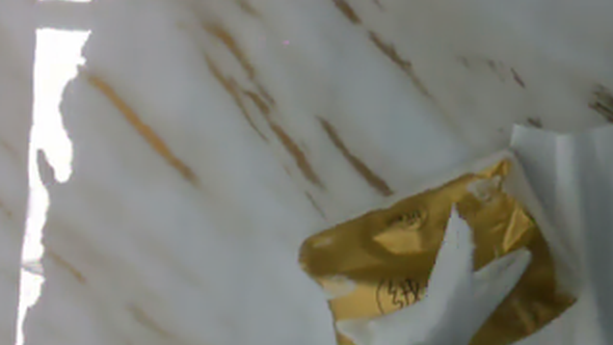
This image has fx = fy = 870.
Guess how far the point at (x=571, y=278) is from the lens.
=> Roughly 469 mm from the viewpoint.
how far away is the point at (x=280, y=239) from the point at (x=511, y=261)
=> I get 149 mm.
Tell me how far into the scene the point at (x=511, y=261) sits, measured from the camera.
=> Looks like 438 mm.
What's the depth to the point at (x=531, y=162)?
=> 483 mm.
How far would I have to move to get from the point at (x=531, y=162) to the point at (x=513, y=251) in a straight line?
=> Approximately 64 mm.
